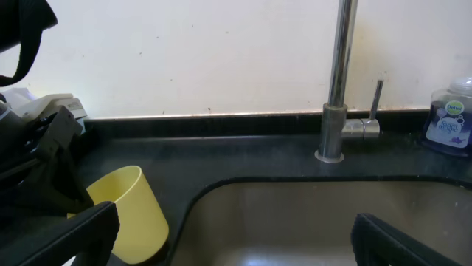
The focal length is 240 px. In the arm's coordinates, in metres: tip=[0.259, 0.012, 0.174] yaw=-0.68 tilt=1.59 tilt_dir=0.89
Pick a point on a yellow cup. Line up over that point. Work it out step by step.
Yellow cup: pixel (130, 213)
Going straight down, the gripper lands: below the picture
Error right in the picture: about -0.109 m
Error up in the picture: about 0.095 m
Picture right, in the arm's axes = (cos(yaw), sin(yaw)) = (cos(-0.68), sin(-0.68)) = (0.778, -0.629)
Picture up, in the arm's axes = (-sin(yaw), cos(yaw)) = (0.629, 0.778)
Move = error right * picture right + error up * picture up = -0.109 * (0.778, -0.629) + 0.095 * (0.629, 0.778) = (-0.025, 0.142) m
Goal = tip + move = (0.259, 0.012) + (-0.025, 0.142) = (0.234, 0.154) m
Length of the move = sqrt((-0.025)^2 + 0.142^2) = 0.144 m
Lined up before moving (within 0.02 m)? 0.144 >= 0.02, so no
